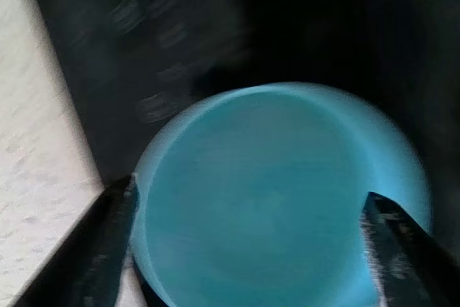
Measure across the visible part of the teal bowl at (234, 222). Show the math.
Real size ≈ 17.8 cm
Edges: (136, 261), (414, 153)
Size in the image = √((414 - 136)² + (261 - 153)²) = 298 px
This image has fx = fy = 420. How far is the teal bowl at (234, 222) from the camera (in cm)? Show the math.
Depth = focal length × real size / size in the image = 420 × 17.8 / 298 = 25.1 cm
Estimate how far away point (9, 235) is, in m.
0.251
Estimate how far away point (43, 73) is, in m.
0.225
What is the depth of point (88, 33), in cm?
21.9
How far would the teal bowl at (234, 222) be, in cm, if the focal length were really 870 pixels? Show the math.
Depth = focal length × real size / size in the image = 870 × 17.8 / 298 = 52.0 cm
